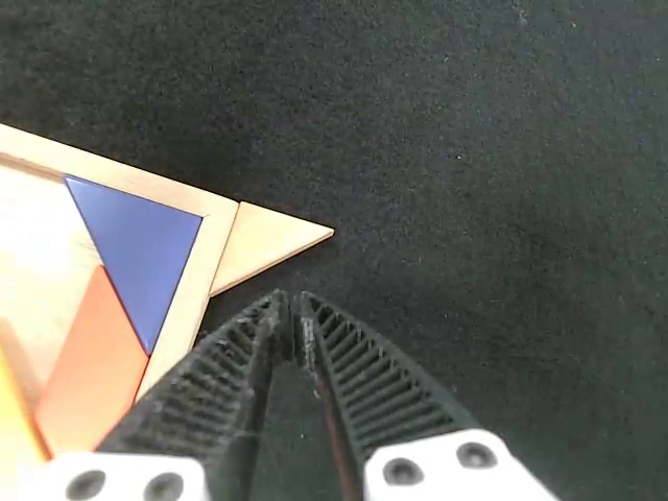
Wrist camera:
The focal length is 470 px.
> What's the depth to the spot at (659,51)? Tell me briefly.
The spot at (659,51) is at a depth of 23.3 centimetres.
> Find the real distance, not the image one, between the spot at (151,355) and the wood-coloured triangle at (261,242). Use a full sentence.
A straight line from the spot at (151,355) to the wood-coloured triangle at (261,242) would be 5.1 centimetres long.
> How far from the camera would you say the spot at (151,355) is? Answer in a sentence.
The distance from the camera to the spot at (151,355) comes out to 15.2 centimetres.
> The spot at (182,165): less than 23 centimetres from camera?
Yes
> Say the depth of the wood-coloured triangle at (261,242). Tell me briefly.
The wood-coloured triangle at (261,242) sits 16.7 centimetres from the camera.
